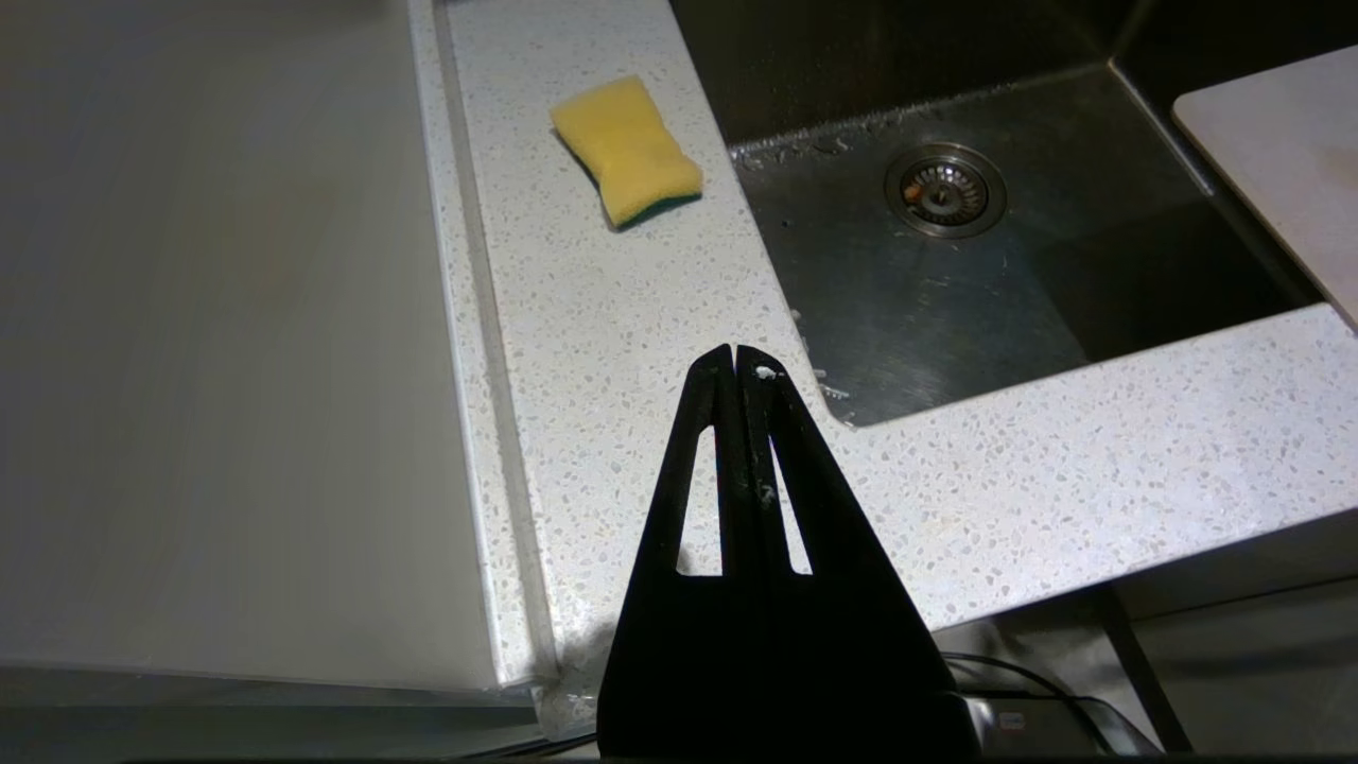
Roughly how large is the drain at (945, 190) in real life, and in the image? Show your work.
True size ≈ 11.7 cm
Edge pixels: (885, 190), (1005, 190)
Apparent size = 1005 − 885 = 120 px
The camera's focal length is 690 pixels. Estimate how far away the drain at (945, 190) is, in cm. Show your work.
Distance from the camera = focal length × true size ÷ apparent size = 690 × 11.7 ÷ 120 = 67.3 cm
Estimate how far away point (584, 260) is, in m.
0.396
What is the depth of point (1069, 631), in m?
1.071
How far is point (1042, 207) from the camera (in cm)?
66.6
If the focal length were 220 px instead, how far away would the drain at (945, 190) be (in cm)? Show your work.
Distance from the camera = focal length × true size ÷ apparent size = 220 × 11.7 ÷ 120 = 21.4 cm
